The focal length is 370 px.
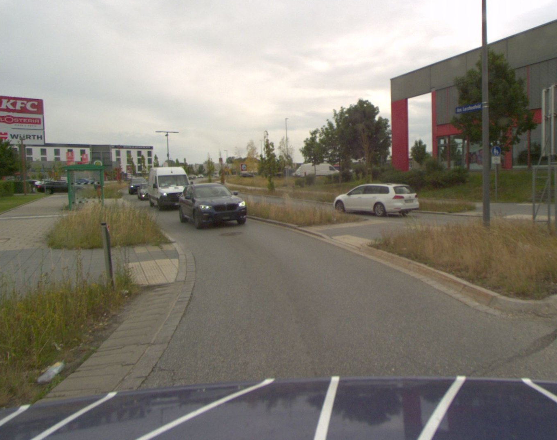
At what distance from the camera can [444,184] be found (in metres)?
25.2

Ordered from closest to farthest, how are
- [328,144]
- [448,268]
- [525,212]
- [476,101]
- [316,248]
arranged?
[448,268] < [316,248] < [525,212] < [476,101] < [328,144]

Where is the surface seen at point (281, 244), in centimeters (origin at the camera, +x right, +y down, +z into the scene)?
(22, 68, 1085)

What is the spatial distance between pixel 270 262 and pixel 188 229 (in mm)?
7478

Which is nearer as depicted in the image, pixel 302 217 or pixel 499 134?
pixel 302 217

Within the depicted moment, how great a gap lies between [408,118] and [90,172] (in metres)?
30.0

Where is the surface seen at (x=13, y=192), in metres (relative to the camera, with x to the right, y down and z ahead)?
(-25.04, -2.90, 40.65)

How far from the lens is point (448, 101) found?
32075 millimetres

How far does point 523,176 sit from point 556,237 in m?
19.7

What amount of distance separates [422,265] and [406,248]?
80cm

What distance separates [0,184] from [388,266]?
133ft

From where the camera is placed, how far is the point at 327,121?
36795mm

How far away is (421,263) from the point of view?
6.64 metres

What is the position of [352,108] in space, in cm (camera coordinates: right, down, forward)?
(686, -1002, 3209)

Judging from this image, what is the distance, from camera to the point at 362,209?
646 inches

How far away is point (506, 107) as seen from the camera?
19.5 metres

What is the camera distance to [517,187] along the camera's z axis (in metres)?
21.2

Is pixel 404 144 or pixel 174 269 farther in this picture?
pixel 404 144

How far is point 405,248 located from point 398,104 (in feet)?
117

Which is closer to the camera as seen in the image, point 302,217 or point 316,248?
point 316,248

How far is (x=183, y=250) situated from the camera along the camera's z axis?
36.2 feet

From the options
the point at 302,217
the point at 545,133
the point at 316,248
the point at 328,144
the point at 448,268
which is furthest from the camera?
the point at 328,144

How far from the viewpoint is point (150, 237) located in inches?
475
